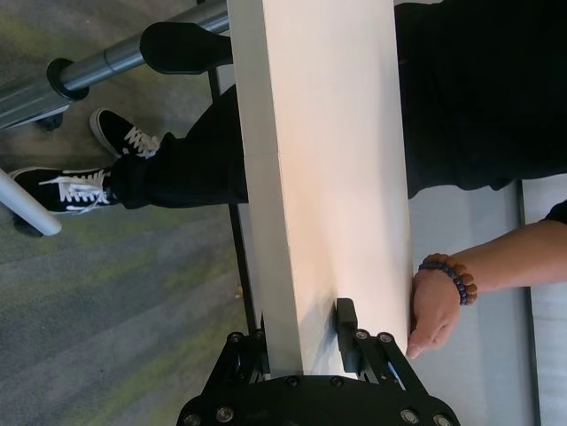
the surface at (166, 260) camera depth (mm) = 1102
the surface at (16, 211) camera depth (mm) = 684
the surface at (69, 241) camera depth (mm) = 835
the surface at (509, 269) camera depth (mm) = 439
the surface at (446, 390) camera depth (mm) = 1162
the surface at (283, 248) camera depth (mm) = 125
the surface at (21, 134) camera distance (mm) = 763
